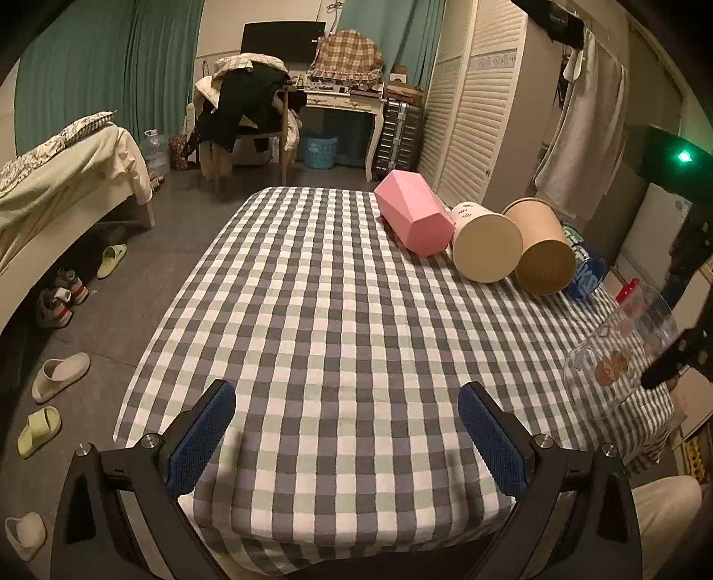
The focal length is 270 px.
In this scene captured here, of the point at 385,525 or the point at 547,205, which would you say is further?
the point at 547,205

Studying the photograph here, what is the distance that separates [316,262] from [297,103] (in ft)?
5.59

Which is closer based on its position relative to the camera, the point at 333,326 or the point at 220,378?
the point at 220,378

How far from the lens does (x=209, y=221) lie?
1.27m

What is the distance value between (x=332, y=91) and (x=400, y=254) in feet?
6.79

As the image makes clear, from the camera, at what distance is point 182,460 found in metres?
0.06

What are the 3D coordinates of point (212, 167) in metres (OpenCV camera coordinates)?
(-0.862, -0.886, 1.453)

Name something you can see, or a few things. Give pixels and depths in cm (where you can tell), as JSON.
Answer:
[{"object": "brown paper cup", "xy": [542, 246], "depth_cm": 21.0}, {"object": "white paper cup", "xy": [486, 241], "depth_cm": 22.1}, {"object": "pink faceted cup", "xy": [415, 219], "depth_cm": 23.3}, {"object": "bed", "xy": [58, 188]}, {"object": "blue packet", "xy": [584, 263]}]

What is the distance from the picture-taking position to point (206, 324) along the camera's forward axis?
0.16 metres

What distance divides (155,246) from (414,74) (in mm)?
2370

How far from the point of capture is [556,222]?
22.4 cm

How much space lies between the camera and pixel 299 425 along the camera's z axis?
4.98 inches

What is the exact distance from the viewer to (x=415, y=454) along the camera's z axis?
121mm

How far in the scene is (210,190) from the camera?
62.38 inches

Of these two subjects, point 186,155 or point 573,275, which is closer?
point 573,275

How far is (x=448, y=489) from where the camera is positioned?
0.351 ft

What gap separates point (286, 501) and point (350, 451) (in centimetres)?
4.0

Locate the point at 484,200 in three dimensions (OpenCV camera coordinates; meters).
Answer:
(0.596, -0.453, 1.019)
